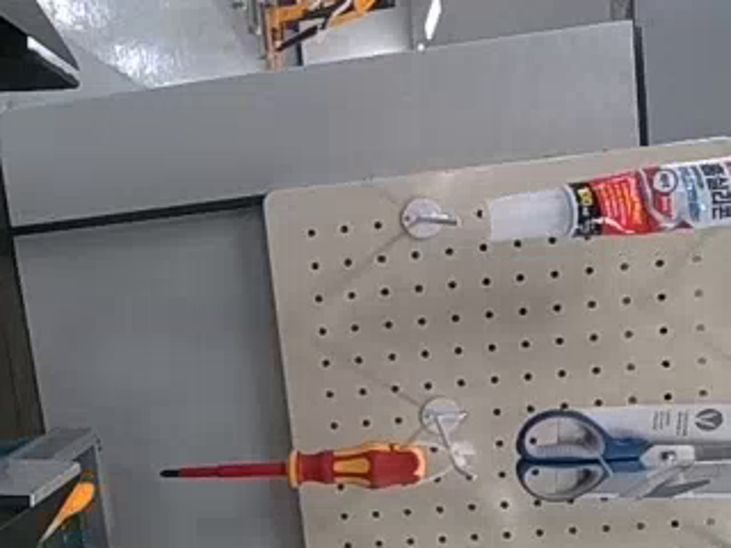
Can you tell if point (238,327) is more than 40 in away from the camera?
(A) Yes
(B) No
(B) No
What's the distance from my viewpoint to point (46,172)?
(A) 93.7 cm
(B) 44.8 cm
(B) 44.8 cm
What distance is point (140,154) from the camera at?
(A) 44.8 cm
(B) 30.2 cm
(A) 44.8 cm
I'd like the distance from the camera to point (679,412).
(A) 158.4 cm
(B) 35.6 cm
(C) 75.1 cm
(B) 35.6 cm
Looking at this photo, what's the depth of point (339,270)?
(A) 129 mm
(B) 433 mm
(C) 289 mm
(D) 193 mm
(B) 433 mm
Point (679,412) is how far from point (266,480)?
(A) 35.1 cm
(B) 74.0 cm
(A) 35.1 cm
